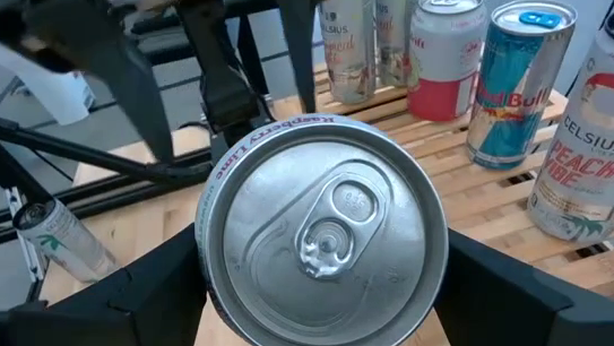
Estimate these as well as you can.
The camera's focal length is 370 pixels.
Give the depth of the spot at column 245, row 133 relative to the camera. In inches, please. 24.0 in
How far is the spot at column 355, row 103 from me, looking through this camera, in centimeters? 45.4 cm
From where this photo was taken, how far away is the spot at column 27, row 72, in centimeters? 226.0 cm
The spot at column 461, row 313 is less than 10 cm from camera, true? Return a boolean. true
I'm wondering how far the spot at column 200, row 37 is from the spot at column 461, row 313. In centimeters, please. 51.5 cm
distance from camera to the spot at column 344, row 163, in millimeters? 93 mm
